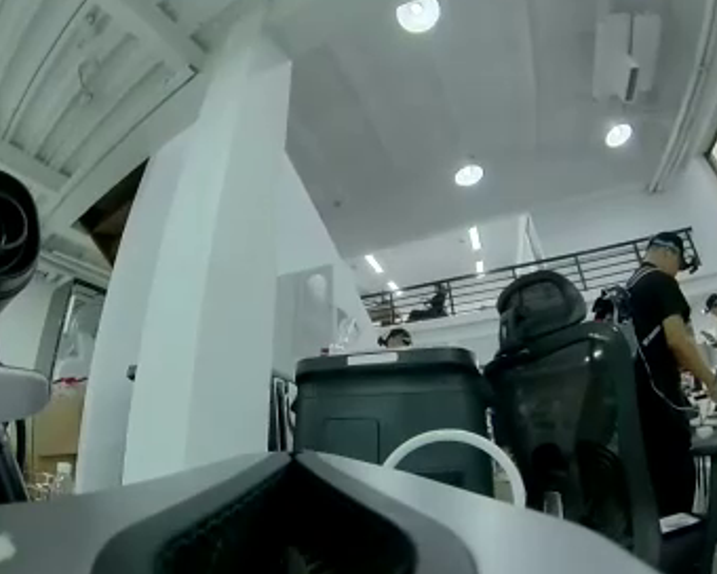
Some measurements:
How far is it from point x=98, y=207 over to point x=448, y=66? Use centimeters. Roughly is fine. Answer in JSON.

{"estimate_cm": 473}

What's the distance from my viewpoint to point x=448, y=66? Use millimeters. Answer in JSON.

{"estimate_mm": 4144}

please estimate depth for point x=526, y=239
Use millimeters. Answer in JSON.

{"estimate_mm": 6136}

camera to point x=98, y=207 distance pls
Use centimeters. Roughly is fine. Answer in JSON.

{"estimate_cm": 211}

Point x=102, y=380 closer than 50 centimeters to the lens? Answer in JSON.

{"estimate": false}

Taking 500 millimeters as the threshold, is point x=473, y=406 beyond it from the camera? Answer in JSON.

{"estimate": true}

